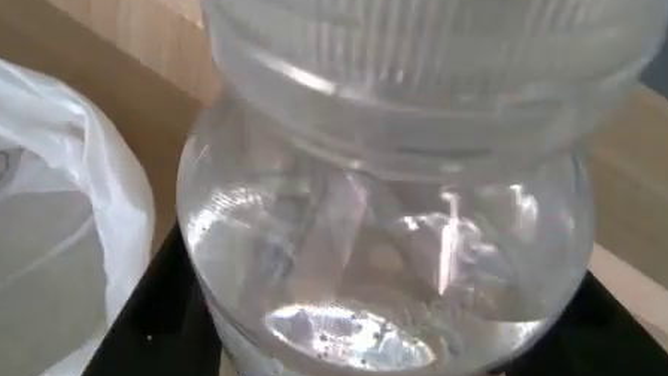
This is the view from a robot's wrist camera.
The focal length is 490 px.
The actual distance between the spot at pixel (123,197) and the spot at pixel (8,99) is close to 12 cm.
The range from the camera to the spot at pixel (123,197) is 36 cm.
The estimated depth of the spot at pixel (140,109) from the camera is 51 cm.
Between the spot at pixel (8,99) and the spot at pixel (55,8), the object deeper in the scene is the spot at pixel (55,8).
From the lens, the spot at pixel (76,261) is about 41 cm away.
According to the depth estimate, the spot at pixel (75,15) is 52 cm from the camera.
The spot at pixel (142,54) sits 52 cm from the camera.
